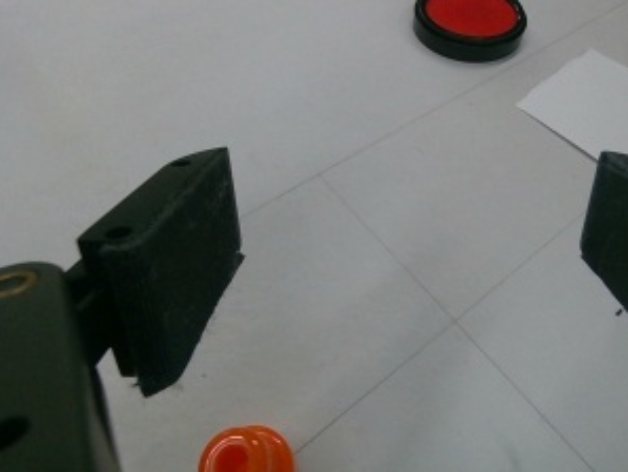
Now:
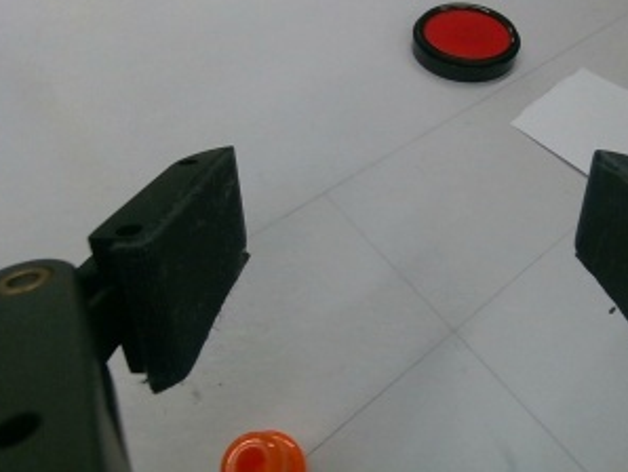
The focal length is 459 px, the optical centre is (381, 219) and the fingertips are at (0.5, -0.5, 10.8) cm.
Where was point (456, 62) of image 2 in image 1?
[459, 40]
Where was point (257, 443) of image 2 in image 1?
[240, 440]
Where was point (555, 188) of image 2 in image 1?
[562, 172]
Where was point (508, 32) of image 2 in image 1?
[514, 10]
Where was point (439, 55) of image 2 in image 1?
[442, 34]
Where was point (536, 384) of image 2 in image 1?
[540, 378]
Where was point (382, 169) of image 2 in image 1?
[381, 150]
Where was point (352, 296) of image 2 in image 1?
[347, 282]
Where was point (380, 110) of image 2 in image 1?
[379, 89]
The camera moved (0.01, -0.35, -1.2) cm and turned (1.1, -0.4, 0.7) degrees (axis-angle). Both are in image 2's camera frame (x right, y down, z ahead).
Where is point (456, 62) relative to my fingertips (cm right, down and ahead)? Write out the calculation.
In image 1: (459, 40)
Lens distortion: small
Without the rotation = (459, 40) rotated by (-1.1, 0.4, -0.7) degrees = (460, 49)
Parallax in y = 49 − 62 = -13 px
Pixels from centre = 49 − 219 = -170 px
Depth = (focal length × move down − pixels from centre × move ahead) / parallax = (459 × (-0.35) − (-170) × (-1.2)) / (-13) = (-160.65 − 204) / (-13) = -364.65 / (-13) = 28.0 cm
Right of the camera = (x − centre x) × depth / focal length = (456 − 381) × 28.0 / 459 = 4.6 cm
Down from the camera = (y − centre y) × depth / focal length = (62 − 219) × 28.0 / 459 = -9.6 cm
Offset = (right, down, depth) − fingertips = (4.6, -9.6, 28.0) − (0.5, -0.5, 10.8) = (4.1, -9.1, 17.2) cm
Between the fingers? no
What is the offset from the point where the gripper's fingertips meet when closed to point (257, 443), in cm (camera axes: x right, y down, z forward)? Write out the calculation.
In image 1: (240, 440)
Lens distortion: small
Without the rotation = (240, 440) rotated by (-1.1, 0.4, -0.7) degrees = (245, 452)
Parallax in x = 245 − 257 = -12 px
Pixels from centre = 245 − 381 = -136 px
Depth = (focal length × move right − pixels from centre × move ahead) / parallax = (459 × 0.01 − (-136) × (-1.2)) / (-12) = (4.59 − 163.2) / (-12) = -158.61 / (-12) = 13.2 cm
Right of the camera = (x − centre x) × depth / focal length = (257 − 381) × 13.2 / 459 = -3.6 cm
Down from the camera = (y − centre y) × depth / focal length = (443 − 219) × 13.2 / 459 = 6.4 cm
Offset = (right, down, depth) − fingertips = (-3.6, 6.4, 13.2) − (0.5, -0.5, 10.8) = (-4.1, 6.9, 2.4) cm
Between the fingers? no
